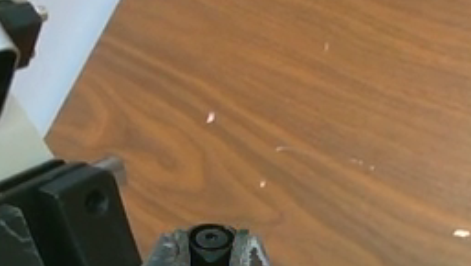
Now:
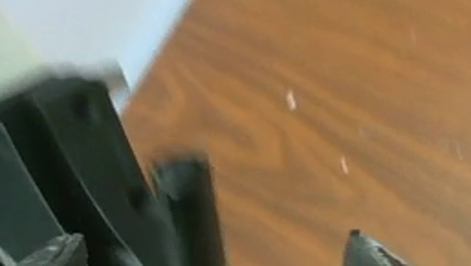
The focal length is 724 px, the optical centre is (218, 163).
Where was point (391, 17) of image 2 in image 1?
[305, 28]
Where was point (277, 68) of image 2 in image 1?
[197, 84]
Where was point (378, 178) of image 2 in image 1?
[295, 196]
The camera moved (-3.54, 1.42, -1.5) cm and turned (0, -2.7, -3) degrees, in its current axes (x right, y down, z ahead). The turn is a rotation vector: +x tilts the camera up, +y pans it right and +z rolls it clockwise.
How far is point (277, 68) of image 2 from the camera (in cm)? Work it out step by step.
Match in image 1: (197, 84)
Lens distortion: small
With the camera's turn undone = (197, 84) rotated by (0, 2.7, 3) degrees = (235, 84)
Shift in x = 235 − 277 = -42 px
Pixels from centre = 235 − 218 = 17 px
Depth = (focal length × move right − pixels from centre × move ahead) / shift = (724 × (-3.54) − 17 × (-1.5)) / (-42) = (-2562.96 − (-25.5)) / (-42) = -2537.46 / (-42) = 60.4 cm
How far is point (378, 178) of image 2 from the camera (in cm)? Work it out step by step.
Match in image 1: (295, 196)
Lens distortion: small
With the camera's turn undone = (295, 196) rotated by (0, 2.7, 3) degrees = (328, 201)
Shift in x = 328 − 378 = -50 px
Pixels from centre = 328 − 218 = 110 px
Depth = (focal length × move right − pixels from centre × move ahead) / shift = (724 × (-3.54) − 110 × (-1.5)) / (-50) = (-2562.96 − (-165)) / (-50) = -2397.96 / (-50) = 48.0 cm
